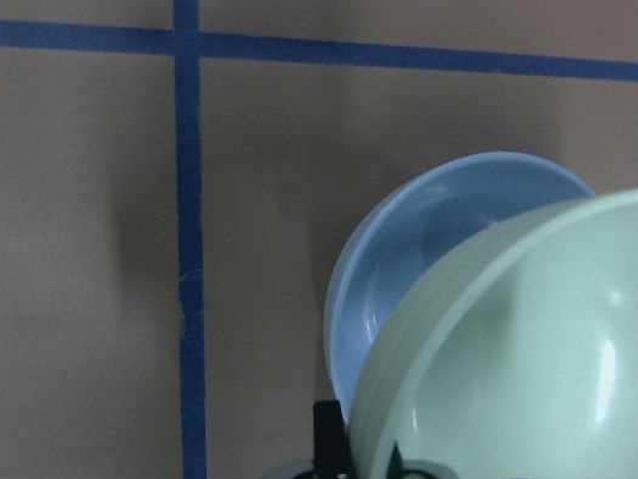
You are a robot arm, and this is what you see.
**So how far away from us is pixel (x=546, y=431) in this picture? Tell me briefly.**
Measured from the camera, pixel (x=546, y=431) is 179 millimeters away.

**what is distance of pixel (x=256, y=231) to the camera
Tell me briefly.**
Pixel (x=256, y=231) has a depth from the camera of 241 millimeters.

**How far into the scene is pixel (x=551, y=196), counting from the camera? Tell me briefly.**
The picture puts pixel (x=551, y=196) at a depth of 230 millimeters.

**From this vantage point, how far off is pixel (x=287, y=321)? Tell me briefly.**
The distance between the lens and pixel (x=287, y=321) is 249 millimeters.

